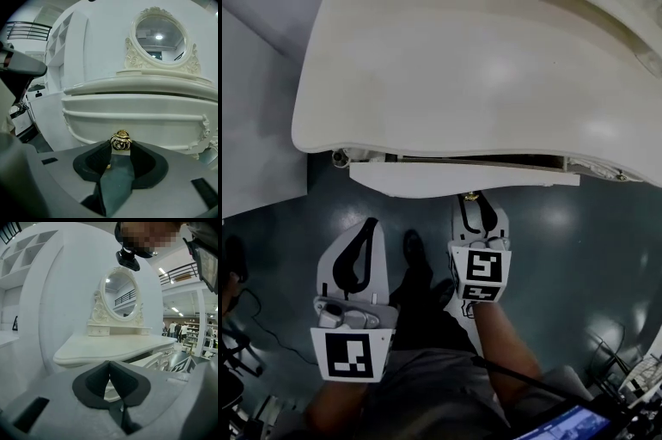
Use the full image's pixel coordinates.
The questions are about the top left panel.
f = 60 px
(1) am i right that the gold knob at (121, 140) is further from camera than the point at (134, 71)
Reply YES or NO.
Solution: NO.
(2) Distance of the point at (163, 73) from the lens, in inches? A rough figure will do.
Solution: 11 in.
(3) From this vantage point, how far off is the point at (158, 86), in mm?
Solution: 93 mm.
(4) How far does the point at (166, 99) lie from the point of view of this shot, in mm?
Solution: 64 mm.
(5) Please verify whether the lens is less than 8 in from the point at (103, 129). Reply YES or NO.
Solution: YES.
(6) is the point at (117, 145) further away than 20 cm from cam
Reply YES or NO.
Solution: NO.
